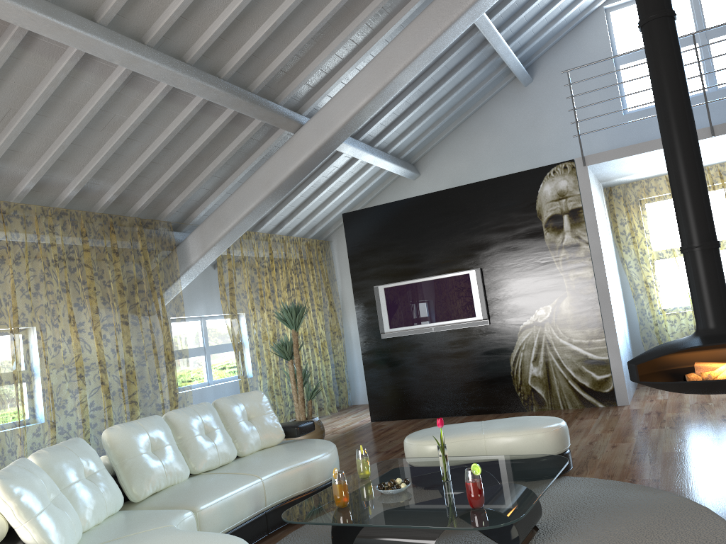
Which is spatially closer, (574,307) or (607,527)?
(607,527)

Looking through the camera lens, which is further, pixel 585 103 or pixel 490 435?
pixel 585 103

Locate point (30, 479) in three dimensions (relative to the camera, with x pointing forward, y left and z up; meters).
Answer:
(2.57, 1.36, -0.85)

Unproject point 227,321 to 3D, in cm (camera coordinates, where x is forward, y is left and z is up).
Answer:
(1554, 334, -122)

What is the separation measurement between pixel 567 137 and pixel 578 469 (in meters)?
5.26

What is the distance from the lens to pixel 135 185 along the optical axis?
612cm

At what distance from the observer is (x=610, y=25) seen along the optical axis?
8192mm

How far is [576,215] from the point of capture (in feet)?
21.8

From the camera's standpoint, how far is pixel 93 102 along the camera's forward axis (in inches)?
191

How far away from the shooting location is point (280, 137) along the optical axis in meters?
6.68

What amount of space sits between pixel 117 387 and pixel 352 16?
7349 millimetres

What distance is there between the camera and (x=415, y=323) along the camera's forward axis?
7384mm

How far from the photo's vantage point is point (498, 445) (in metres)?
4.09

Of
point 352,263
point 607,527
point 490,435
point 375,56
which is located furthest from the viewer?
point 352,263

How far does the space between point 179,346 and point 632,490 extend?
31.7 ft

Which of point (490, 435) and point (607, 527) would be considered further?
point (490, 435)

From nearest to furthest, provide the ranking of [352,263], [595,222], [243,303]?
1. [595,222]
2. [352,263]
3. [243,303]

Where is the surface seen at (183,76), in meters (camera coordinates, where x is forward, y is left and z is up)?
(4.82, 1.37, 1.50)

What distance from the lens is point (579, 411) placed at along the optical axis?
6430 mm

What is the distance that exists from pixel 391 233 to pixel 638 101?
143 inches

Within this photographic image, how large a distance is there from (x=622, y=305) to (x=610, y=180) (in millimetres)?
1521

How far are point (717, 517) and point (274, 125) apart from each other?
15.6 feet

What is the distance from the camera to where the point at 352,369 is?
9.69 m
